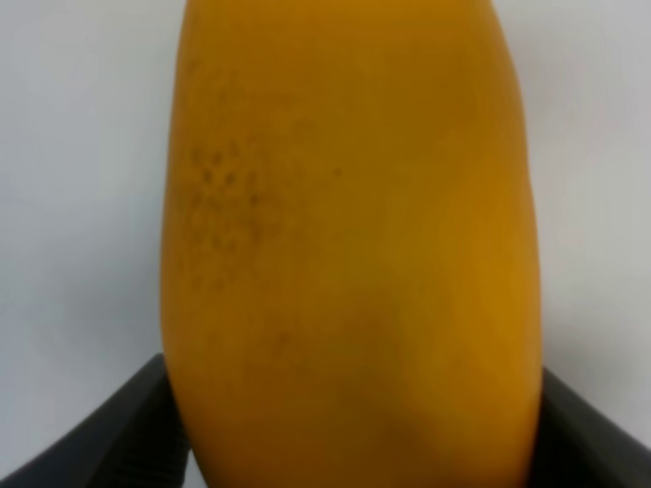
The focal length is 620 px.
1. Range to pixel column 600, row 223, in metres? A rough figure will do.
0.16
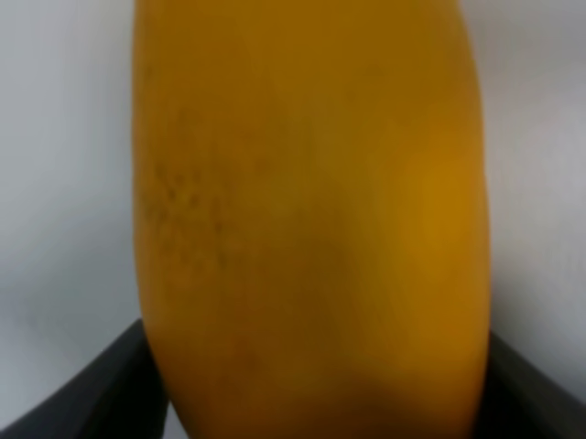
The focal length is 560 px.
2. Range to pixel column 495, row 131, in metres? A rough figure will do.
0.12
